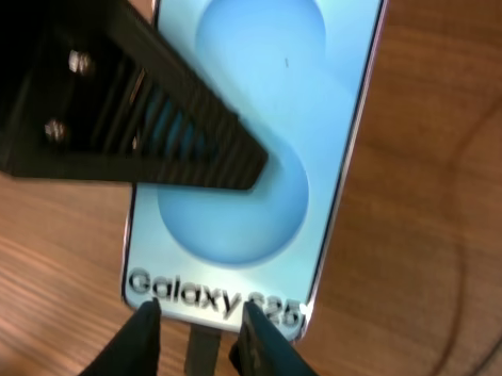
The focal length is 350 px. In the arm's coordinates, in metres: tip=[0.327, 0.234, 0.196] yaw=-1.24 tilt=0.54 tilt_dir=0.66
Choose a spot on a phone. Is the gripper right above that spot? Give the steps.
Phone: pixel (226, 246)
Going straight down, the gripper lands at: (217, 293)
Offset right in the image ≈ 0.004 m
Offset up in the image ≈ 0.018 m
Image right, in the arm's axes = (cos(yaw), sin(yaw)) = (cos(-1.24), sin(-1.24)) = (0.325, -0.946)
Image up, in the arm's axes = (-sin(yaw), cos(yaw)) = (0.946, 0.325)
Move = offset right * image right + offset up * image up = 0.004 * (0.325, -0.946) + 0.018 * (0.946, 0.325) = (0.018, 0.002) m
New position = tip + move = (0.327, 0.234) + (0.018, 0.002) = (0.345, 0.236) m
Distance to move = sqrt(0.018^2 + 0.002^2) = 0.018 m
Lined up (within 0.02 m)? 0.018 < 0.02, so yes
